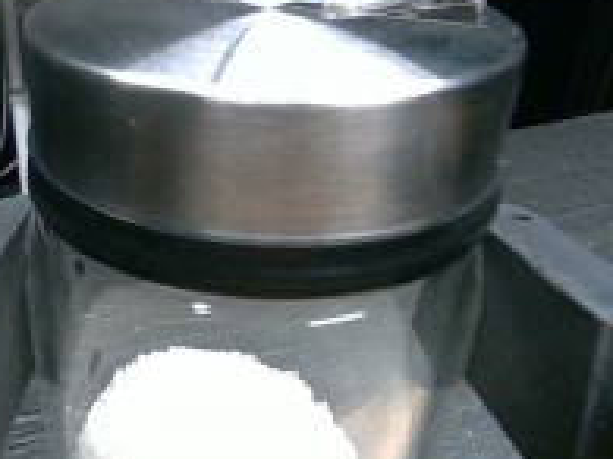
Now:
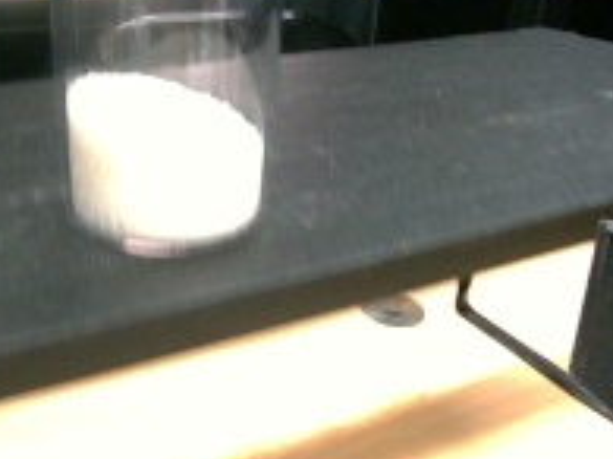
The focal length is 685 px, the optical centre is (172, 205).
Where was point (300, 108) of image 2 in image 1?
hidden
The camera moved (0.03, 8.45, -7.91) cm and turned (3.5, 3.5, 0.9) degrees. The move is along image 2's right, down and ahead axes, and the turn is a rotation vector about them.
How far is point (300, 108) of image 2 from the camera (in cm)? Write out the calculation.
Match in image 1: hidden, so can't triangulate
Depth ≈ 31.6 cm
